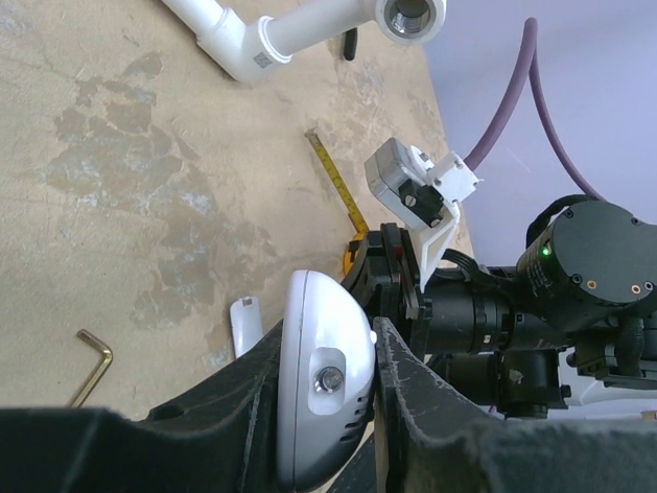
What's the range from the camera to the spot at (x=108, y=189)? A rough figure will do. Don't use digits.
two hundred fifty-three millimetres
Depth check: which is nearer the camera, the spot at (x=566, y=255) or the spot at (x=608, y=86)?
the spot at (x=566, y=255)
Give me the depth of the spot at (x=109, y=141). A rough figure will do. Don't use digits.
two hundred fifty-nine millimetres
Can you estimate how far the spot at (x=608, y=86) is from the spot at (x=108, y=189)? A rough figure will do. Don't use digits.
six hundred ninety millimetres
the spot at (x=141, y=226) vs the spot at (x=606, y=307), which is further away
the spot at (x=141, y=226)
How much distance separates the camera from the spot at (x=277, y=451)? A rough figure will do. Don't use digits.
eighty-eight millimetres
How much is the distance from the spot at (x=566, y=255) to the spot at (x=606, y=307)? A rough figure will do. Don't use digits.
thirty-four millimetres
